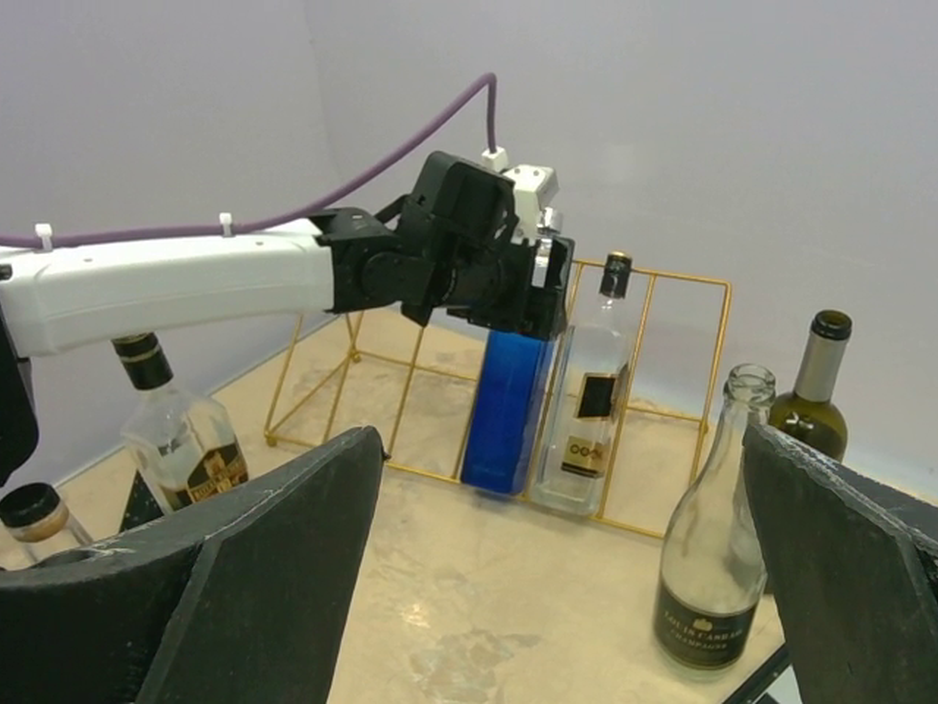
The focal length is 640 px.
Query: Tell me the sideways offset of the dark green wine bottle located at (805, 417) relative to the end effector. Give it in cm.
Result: For the dark green wine bottle located at (805, 417): 19.4 cm right.
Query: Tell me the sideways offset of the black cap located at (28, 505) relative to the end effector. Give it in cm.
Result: For the black cap located at (28, 505): 31.4 cm left.
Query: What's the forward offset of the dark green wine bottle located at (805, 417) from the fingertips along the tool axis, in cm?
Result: 23.1 cm or so.
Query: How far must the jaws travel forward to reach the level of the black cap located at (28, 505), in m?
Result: 0.110 m more.
